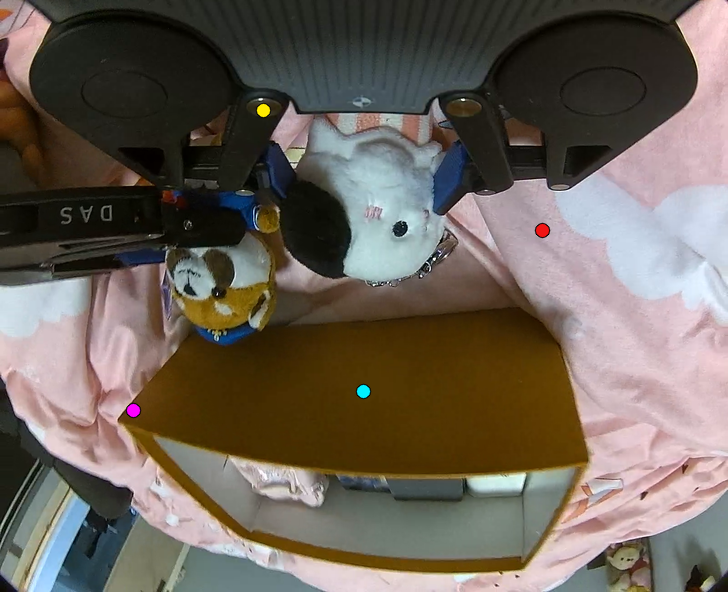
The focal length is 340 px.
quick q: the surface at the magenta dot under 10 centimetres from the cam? No
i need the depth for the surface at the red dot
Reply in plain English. The camera is 14.1 centimetres from the surface at the red dot.
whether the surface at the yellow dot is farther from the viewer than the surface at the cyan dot No
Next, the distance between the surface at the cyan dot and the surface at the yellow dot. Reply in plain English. My estimate is 14.6 centimetres.
